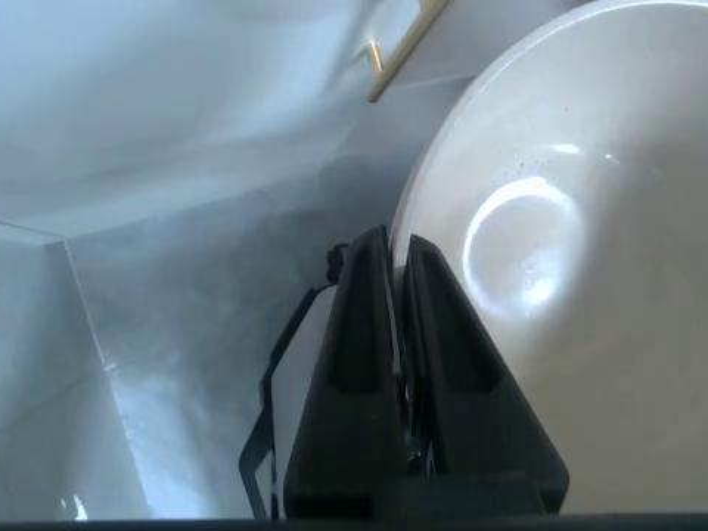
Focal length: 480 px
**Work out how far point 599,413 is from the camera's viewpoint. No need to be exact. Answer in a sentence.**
Along the camera's viewing axis, point 599,413 is 16 cm out.

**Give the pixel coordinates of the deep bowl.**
627,266

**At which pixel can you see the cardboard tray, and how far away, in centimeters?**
No cardboard tray in view, so I can't say.

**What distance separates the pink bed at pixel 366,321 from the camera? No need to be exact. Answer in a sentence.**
I don't see any pink bed in this image.

